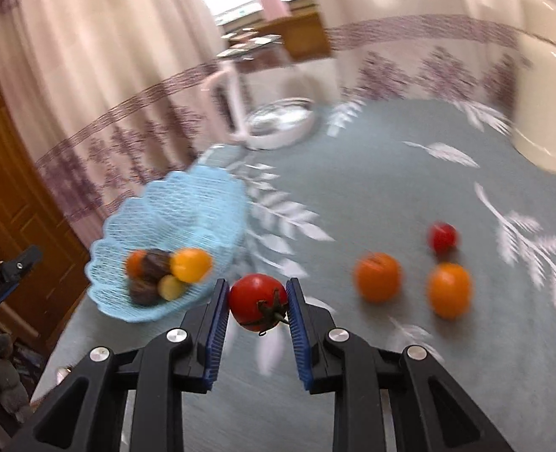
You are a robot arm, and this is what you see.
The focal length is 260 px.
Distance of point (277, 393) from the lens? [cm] Looks like 16.5 cm.
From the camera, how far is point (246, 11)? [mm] The camera is 597 mm from point (246, 11).
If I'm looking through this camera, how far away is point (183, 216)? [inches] About 13.5 in.
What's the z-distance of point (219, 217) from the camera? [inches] It's roughly 12.5 in from the lens.
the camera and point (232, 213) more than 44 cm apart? No
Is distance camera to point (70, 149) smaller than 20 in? No
